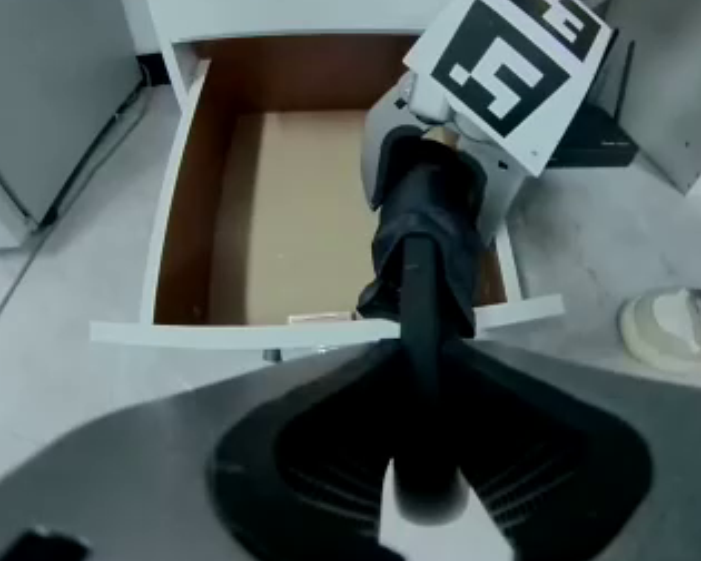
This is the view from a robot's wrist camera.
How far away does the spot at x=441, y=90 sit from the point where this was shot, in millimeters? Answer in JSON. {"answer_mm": 143}
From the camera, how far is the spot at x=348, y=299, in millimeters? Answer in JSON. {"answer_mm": 354}
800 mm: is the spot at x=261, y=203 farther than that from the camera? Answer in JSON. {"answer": false}
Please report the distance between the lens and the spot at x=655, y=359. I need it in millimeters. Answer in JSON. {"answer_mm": 342}
